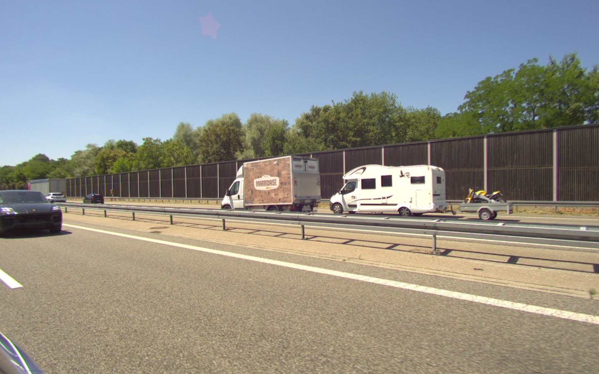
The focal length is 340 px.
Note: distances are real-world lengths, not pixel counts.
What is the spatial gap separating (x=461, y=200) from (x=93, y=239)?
52.0 feet

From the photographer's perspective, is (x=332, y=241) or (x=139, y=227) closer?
(x=332, y=241)

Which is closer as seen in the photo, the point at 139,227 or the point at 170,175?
the point at 139,227

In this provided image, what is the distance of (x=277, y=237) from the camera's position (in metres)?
11.2

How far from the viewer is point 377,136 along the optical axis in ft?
153

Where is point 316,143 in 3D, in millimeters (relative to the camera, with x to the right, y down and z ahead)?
(2043, -5058, 40396)

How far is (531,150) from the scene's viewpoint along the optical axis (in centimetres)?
2344

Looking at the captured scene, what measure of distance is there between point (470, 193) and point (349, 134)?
30725 mm

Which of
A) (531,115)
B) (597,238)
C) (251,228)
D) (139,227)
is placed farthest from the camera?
(531,115)

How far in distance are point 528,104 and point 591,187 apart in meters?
10.2

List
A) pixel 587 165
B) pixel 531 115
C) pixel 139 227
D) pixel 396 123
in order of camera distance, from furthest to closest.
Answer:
1. pixel 396 123
2. pixel 531 115
3. pixel 587 165
4. pixel 139 227

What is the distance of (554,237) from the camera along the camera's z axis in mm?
6404

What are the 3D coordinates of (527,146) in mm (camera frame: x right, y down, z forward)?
(15494, -2676, 23542)

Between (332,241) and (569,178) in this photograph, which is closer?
(332,241)

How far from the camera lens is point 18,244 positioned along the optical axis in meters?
10.0

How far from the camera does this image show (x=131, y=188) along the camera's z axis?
62.8 metres

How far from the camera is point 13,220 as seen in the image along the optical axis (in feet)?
45.6

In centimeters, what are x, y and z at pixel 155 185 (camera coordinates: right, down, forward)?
(-2457, -18, 5669)

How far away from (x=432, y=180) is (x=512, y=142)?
10652 mm

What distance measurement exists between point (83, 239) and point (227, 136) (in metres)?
36.9

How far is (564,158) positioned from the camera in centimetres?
2234

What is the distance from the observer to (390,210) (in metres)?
18.9

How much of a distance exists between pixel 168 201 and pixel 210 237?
41.6m
